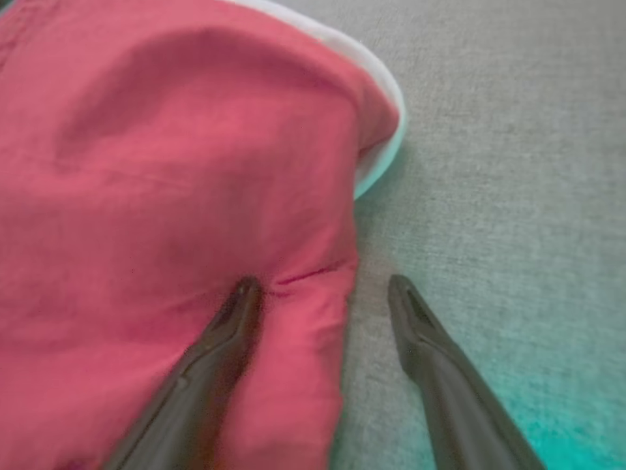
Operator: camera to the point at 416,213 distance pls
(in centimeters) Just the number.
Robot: 10.4
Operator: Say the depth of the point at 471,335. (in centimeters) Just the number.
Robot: 8.2
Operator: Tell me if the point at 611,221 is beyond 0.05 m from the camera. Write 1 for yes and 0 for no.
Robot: 1
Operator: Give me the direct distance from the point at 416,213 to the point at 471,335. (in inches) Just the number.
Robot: 1.6
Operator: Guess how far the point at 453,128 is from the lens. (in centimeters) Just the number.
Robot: 11.6
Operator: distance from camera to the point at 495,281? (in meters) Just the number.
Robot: 0.086
